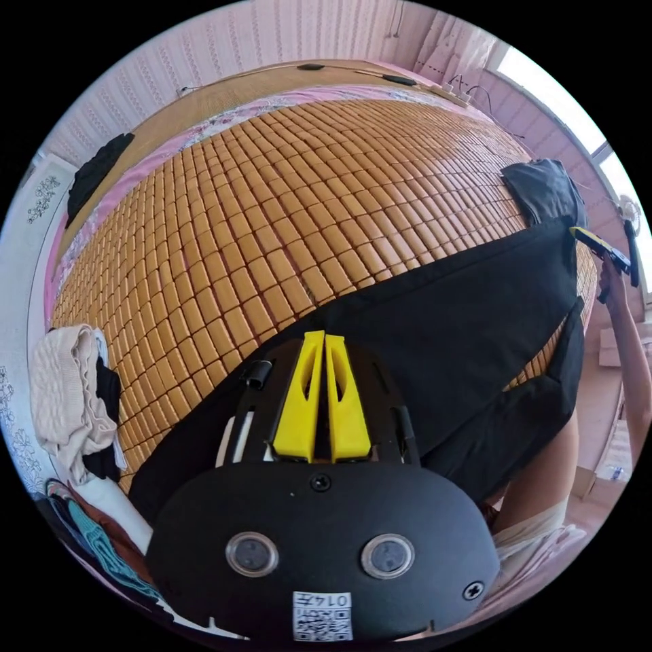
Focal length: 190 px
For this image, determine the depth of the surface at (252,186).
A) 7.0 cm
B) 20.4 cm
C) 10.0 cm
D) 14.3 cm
B

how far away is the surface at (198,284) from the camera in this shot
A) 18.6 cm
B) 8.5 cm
A

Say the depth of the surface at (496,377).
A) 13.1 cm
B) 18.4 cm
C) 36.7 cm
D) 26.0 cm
B

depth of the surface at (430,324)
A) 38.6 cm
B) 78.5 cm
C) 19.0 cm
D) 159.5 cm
C

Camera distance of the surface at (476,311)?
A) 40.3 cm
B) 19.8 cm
B

